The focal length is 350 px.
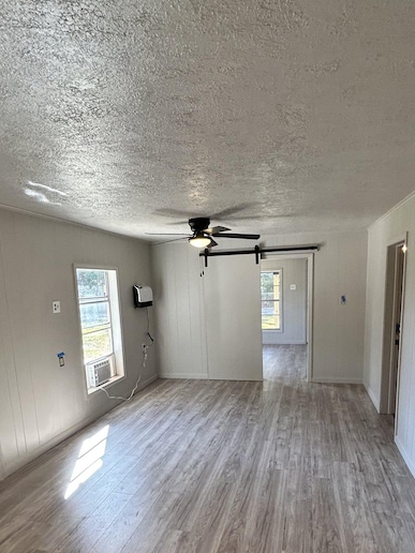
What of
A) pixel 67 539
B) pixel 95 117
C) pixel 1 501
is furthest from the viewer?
pixel 1 501

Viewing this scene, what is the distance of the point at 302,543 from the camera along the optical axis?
6.48 ft

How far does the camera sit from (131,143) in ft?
6.75

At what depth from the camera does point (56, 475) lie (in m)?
3.00

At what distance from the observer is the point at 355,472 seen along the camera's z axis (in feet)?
9.23

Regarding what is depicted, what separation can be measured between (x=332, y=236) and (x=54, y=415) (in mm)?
4574

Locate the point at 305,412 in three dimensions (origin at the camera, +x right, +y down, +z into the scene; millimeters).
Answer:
(1271, 1791, 4311)

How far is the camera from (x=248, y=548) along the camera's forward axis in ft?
6.44

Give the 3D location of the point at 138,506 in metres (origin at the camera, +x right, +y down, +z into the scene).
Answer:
(-0.54, 1.79, 2.46)

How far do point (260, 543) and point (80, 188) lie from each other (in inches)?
112

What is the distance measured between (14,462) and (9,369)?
89 centimetres

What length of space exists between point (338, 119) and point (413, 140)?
60cm

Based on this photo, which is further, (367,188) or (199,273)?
(199,273)

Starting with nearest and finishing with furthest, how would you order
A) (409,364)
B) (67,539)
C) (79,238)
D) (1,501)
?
1. (67,539)
2. (1,501)
3. (409,364)
4. (79,238)

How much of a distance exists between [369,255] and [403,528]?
395 centimetres

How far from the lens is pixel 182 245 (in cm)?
618

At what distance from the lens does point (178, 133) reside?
1.95 meters

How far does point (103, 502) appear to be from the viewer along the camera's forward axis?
2539mm

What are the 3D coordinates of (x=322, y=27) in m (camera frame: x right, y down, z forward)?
(0.34, -0.70, 1.20)

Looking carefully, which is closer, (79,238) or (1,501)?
(1,501)

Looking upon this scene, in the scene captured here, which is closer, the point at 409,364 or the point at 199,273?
the point at 409,364

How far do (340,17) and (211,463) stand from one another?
10.5 ft

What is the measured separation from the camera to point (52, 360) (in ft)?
12.4
